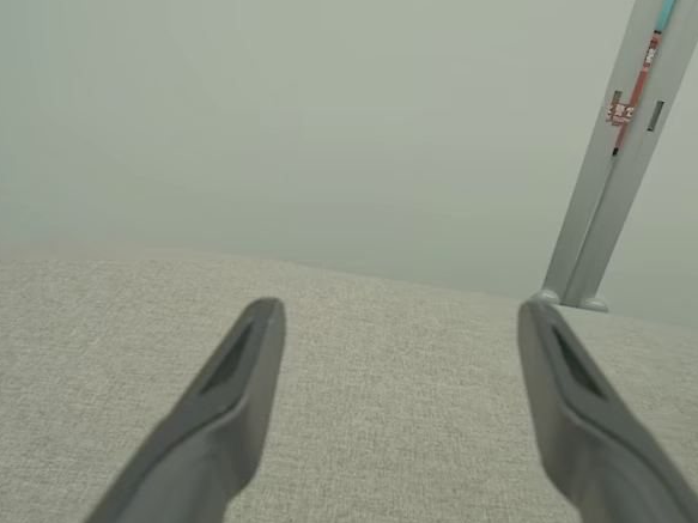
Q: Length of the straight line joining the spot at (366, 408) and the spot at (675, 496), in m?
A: 0.246 metres
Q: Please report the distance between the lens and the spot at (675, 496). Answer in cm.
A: 6.5 centimetres
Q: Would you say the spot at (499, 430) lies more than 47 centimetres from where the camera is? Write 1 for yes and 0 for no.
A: 0
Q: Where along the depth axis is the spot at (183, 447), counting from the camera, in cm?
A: 7.3 centimetres
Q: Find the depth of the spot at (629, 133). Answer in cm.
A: 66.8 centimetres
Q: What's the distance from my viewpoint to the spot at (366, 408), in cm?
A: 30.4 centimetres
